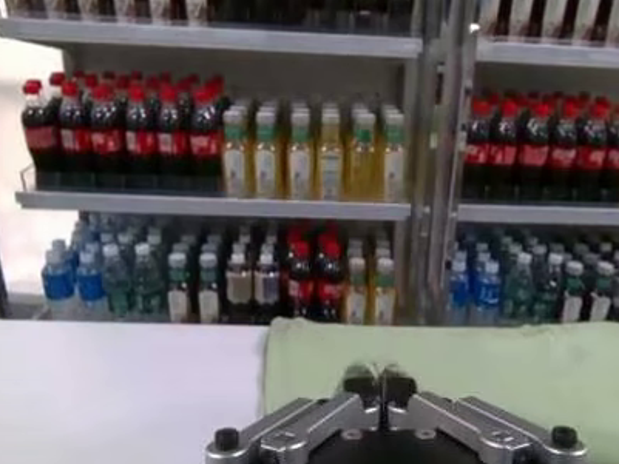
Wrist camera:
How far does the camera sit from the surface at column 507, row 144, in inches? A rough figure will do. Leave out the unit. 45
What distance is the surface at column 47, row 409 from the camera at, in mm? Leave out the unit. 378
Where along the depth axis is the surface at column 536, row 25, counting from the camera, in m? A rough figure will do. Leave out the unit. 1.11
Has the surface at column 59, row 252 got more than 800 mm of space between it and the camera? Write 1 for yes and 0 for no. 1
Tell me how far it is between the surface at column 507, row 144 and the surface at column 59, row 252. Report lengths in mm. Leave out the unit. 1093
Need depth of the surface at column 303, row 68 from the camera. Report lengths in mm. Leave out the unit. 1396
